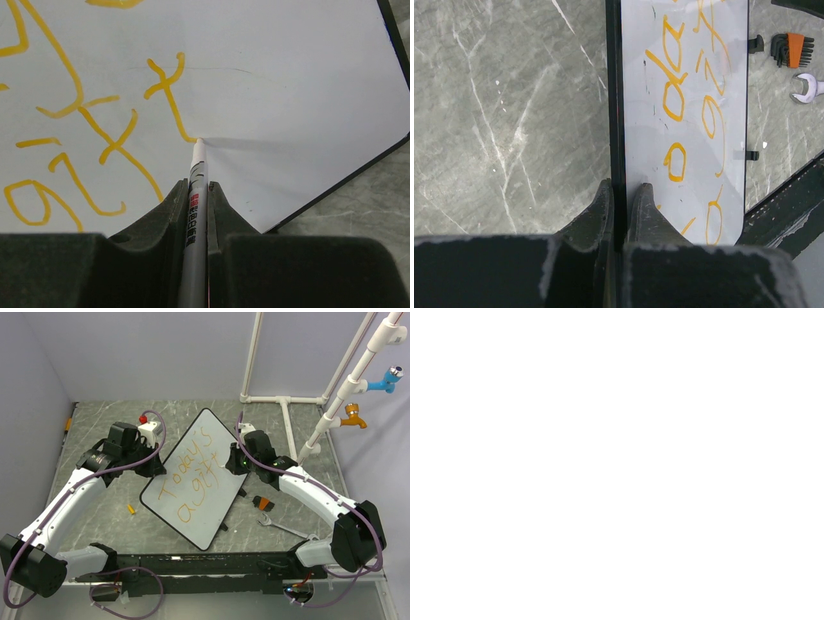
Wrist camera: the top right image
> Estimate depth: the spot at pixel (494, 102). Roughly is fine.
Around 12 inches.
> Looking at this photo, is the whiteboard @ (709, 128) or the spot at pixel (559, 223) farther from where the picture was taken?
The spot at pixel (559, 223).
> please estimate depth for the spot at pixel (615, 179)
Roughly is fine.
Around 5 inches.
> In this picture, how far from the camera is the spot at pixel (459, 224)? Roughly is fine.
Around 12 inches.
